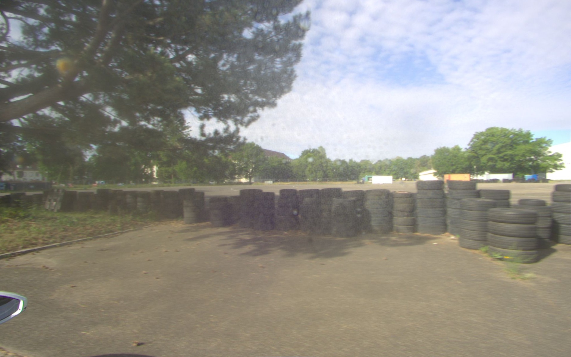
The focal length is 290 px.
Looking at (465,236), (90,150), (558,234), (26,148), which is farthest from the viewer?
(26,148)

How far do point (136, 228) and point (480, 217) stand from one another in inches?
353

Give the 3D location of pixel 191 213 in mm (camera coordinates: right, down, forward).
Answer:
(-3272, 964, 10070)

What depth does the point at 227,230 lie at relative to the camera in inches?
338

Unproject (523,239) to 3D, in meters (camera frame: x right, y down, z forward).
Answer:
(3.82, 0.86, 4.69)

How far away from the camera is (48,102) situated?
28.0 ft

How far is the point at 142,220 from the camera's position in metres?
10.0

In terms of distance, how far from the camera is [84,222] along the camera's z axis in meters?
8.48

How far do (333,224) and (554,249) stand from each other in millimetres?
4378

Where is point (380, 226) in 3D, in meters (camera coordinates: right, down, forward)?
(2.43, 1.04, 7.50)

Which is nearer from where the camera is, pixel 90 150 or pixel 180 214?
pixel 90 150

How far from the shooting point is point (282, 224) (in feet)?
27.8

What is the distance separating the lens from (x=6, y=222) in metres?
7.91

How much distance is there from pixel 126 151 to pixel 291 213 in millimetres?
5005

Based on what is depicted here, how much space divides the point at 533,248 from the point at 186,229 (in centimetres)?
813

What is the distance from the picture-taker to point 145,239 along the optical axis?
7390 millimetres

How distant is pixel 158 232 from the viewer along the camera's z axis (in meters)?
8.30

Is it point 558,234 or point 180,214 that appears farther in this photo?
point 180,214

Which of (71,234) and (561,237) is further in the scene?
(71,234)

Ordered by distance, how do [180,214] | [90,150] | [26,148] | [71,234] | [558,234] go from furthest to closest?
[26,148], [180,214], [90,150], [71,234], [558,234]

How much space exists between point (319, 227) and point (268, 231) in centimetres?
169

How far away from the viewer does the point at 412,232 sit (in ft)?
24.5

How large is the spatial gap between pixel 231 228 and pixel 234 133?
19.2 feet
